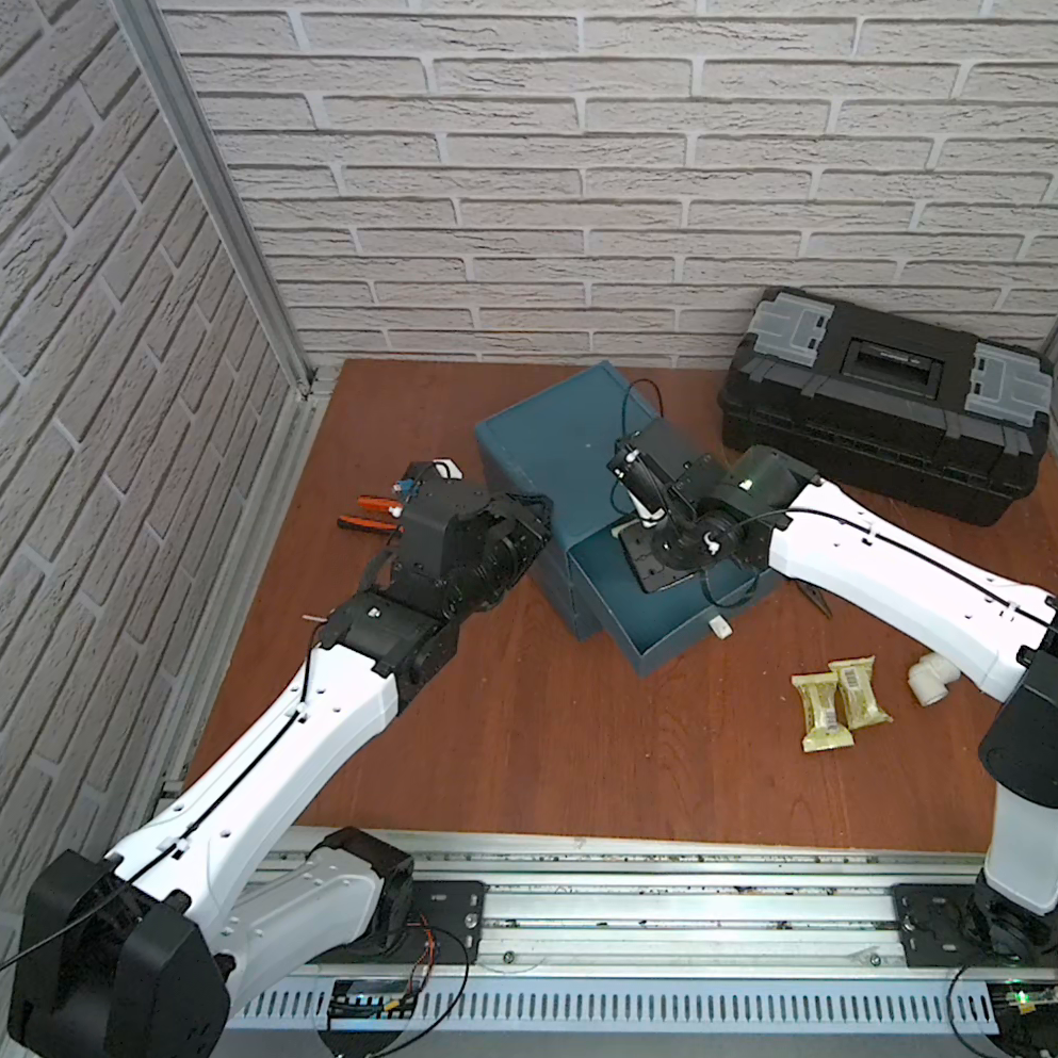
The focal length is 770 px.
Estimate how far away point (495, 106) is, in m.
0.932
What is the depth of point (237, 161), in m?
0.989
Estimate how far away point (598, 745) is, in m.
0.869
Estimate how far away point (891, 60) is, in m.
0.886
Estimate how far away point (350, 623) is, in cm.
56.7
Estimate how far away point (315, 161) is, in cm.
99.3
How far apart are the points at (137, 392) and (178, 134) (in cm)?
32.1
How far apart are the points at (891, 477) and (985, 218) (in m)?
0.386
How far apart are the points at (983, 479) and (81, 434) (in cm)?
101.2
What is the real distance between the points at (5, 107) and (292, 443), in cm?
59.0
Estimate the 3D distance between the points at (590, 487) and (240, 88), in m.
0.639
